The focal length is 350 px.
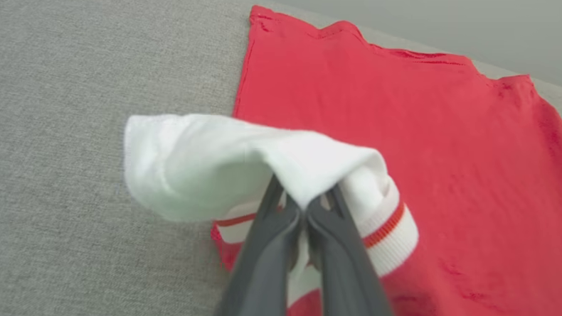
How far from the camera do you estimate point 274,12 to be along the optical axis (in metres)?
0.336

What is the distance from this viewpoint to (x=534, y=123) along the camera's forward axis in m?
0.336

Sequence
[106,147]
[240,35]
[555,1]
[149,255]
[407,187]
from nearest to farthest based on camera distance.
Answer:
[149,255] → [106,147] → [407,187] → [240,35] → [555,1]

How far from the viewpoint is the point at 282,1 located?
0.616 meters

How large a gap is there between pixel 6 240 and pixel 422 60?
37.4 cm

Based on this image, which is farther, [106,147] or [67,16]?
[67,16]

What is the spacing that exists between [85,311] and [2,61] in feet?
0.592

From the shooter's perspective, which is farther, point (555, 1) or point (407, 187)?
point (555, 1)

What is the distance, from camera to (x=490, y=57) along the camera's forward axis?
0.650 meters

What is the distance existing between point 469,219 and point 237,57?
21.2 cm

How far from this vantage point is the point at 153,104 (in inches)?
9.08

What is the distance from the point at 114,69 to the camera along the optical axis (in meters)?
0.243

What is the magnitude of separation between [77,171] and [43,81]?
0.079m

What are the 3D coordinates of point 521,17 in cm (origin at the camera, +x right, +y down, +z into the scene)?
(42.8, -25.1, 58.8)

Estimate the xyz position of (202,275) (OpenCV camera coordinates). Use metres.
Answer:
(-0.039, 0.058, 0.174)

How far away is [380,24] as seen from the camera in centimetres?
62.7

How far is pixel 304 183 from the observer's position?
86mm

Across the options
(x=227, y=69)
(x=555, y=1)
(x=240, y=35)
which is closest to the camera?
(x=227, y=69)

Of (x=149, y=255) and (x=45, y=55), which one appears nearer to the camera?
(x=149, y=255)

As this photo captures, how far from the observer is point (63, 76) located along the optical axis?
22.9 cm

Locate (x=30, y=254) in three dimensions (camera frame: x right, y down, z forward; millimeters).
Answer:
(-115, 45, 161)

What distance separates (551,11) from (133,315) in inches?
29.84

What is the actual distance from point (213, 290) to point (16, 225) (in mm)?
99
